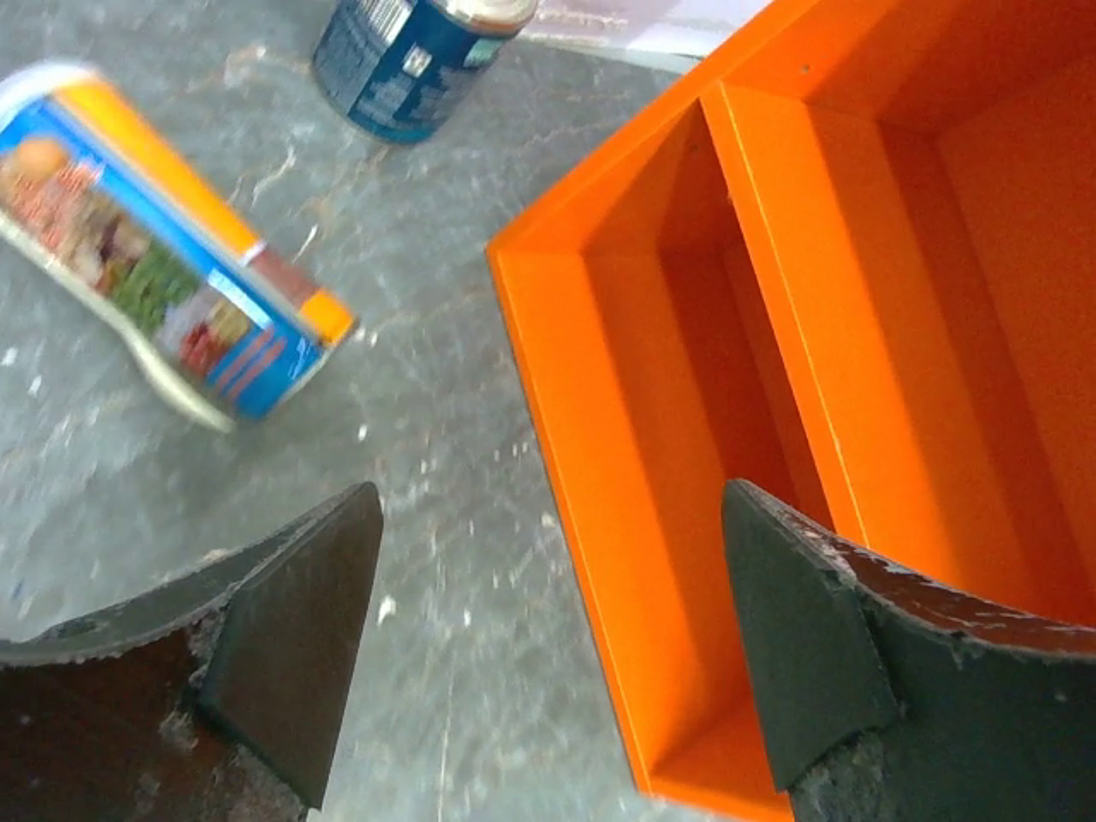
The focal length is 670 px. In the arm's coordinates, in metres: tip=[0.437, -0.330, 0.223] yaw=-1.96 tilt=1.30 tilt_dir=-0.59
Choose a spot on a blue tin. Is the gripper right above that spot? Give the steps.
Blue tin: pixel (398, 64)
Spot straight below the gripper: (293, 580)
Offset right in the image ≈ 0.002 m
Offset up in the image ≈ 0.251 m
Image right, in the arm's axes = (cos(yaw), sin(yaw)) = (cos(-1.96), sin(-1.96)) = (-0.379, -0.925)
Image up, in the arm's axes = (-sin(yaw), cos(yaw)) = (0.925, -0.379)
Move = offset right × image right + offset up × image up = 0.002 × (-0.379, -0.925) + 0.251 × (0.925, -0.379) = (0.231, -0.097) m
Target = tip + move = (0.437, -0.330) + (0.231, -0.097) = (0.668, -0.427) m
Length of the move = √(0.231² + (-0.097)²) = 0.251 m
Lined up (within 0.02 m)? 0.251 ≥ 0.02, so no
